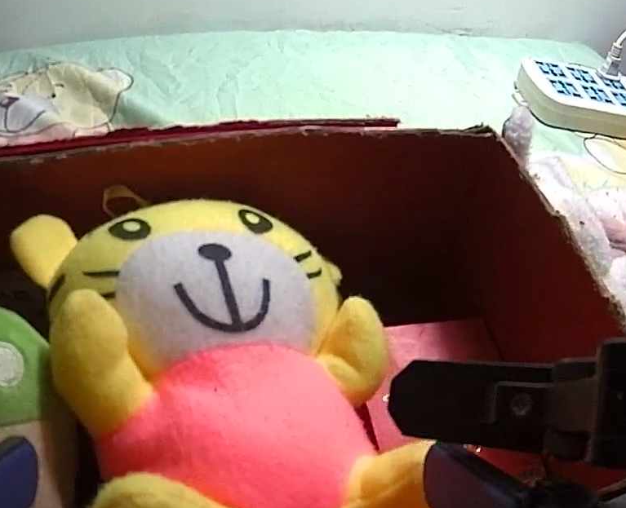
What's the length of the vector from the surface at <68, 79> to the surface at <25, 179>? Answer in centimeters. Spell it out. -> Thirty-two centimetres
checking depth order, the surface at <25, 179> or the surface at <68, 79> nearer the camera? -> The surface at <25, 179>
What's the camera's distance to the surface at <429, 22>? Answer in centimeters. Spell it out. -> Sixty-nine centimetres
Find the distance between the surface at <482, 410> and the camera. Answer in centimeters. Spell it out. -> Twelve centimetres
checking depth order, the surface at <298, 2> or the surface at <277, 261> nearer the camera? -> The surface at <277, 261>
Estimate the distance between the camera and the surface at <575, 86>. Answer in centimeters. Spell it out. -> Fifty-eight centimetres
